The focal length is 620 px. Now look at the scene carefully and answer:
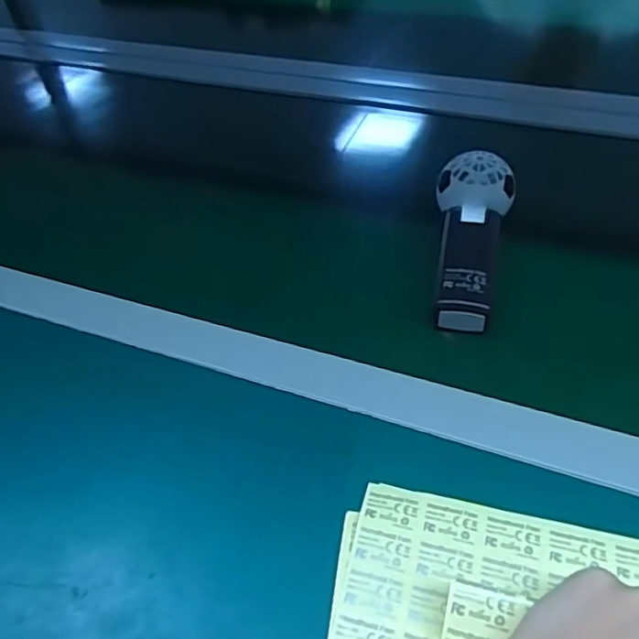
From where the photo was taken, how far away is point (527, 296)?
18.48 inches

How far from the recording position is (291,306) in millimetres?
2208

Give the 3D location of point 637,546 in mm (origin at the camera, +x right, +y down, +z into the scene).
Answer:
(172, 123, 336)

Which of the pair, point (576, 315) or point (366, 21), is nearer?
point (576, 315)

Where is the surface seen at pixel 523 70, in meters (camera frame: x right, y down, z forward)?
(0.466, -0.568, 1.417)

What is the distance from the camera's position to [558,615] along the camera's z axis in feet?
0.907

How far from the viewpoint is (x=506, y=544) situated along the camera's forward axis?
341 millimetres

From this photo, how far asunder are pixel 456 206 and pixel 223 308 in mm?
1611

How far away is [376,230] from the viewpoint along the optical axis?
2.216 metres

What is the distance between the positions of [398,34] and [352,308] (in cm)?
115.0

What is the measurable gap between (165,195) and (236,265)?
0.364m

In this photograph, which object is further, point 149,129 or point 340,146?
point 340,146

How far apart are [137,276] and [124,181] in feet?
1.062

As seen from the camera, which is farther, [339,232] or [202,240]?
[339,232]

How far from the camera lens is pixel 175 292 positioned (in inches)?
79.80

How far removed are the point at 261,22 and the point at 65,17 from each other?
1.450ft

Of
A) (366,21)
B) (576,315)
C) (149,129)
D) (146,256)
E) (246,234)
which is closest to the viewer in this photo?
(576,315)

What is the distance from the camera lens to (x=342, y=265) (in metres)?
2.260

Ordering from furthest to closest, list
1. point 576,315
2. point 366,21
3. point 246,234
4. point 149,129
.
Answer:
point 246,234 > point 149,129 > point 366,21 > point 576,315

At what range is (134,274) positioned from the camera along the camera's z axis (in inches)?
75.34

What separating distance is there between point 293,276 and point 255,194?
1.041ft

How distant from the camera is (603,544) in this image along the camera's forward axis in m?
0.338

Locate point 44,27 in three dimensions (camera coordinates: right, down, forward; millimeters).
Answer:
(-585, -622, 1318)
